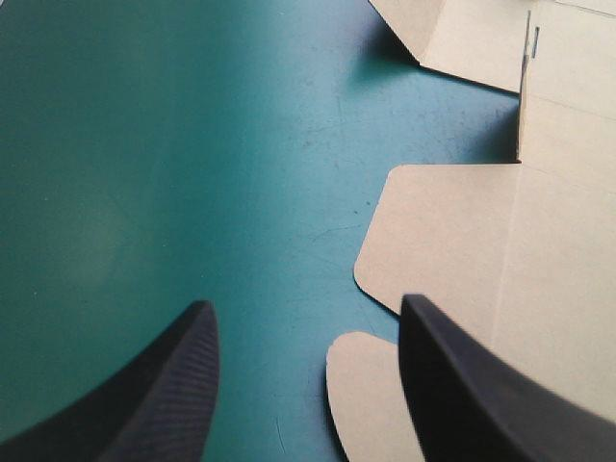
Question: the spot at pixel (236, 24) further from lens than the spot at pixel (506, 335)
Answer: yes

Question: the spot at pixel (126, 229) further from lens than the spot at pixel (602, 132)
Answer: no

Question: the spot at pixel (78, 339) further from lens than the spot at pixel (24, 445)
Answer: yes

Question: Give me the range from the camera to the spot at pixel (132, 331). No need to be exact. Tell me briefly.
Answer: I'd say 312mm.

